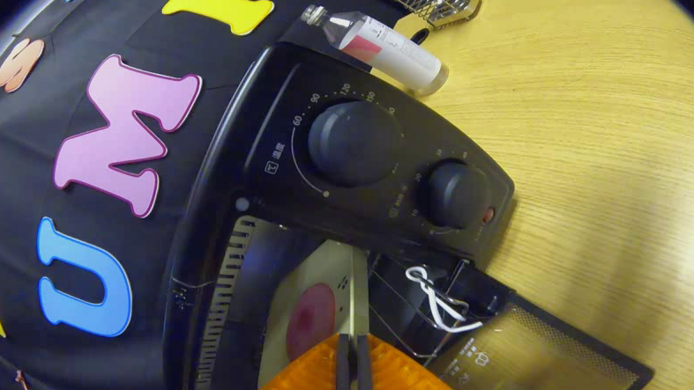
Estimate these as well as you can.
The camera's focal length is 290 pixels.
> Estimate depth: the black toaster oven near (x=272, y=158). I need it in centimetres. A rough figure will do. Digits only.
11
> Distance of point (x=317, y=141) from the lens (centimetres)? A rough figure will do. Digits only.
11
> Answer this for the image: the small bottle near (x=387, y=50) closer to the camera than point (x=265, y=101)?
No
